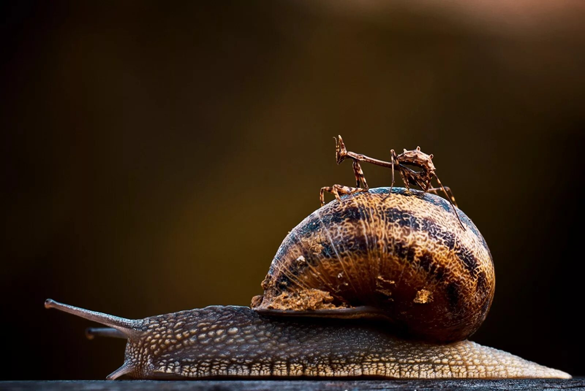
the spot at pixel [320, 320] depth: 11 centimetres.
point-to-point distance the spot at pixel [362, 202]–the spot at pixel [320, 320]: 2 centimetres.
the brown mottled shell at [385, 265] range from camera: 11 centimetres.
